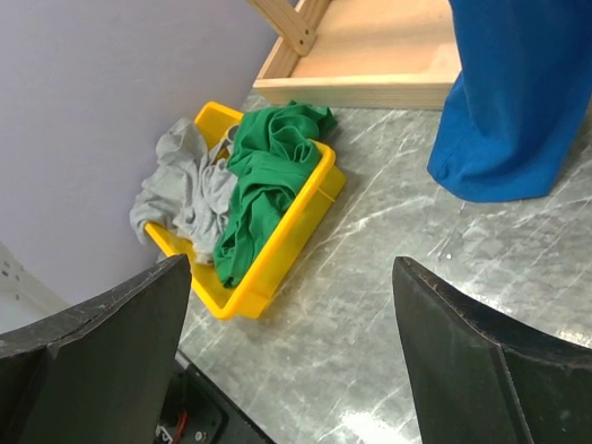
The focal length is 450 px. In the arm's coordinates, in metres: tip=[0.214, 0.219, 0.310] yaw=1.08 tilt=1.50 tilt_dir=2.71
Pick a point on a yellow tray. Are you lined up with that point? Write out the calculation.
Yellow tray: at (246, 301)
Where the gripper would land, going straight down: (545, 407)
Offset right in the image ≈ -0.292 m
Offset up in the image ≈ 0.149 m
Image right, in the arm's axes = (cos(yaw), sin(yaw)) = (cos(1.08), sin(1.08)) = (0.471, 0.882)
Image up, in the arm's axes = (-sin(yaw), cos(yaw)) = (-0.882, 0.471)
Move = offset right × image right + offset up × image up = -0.292 × (0.471, 0.882) + 0.149 × (-0.882, 0.471) = (-0.269, -0.187) m
Target = tip + move = (0.214, 0.219) + (-0.269, -0.187) = (-0.055, 0.032) m
Length of the move = √((-0.269)² + (-0.187)²) = 0.328 m
Lined up (within 0.02 m)? 0.328 ≥ 0.02, so no
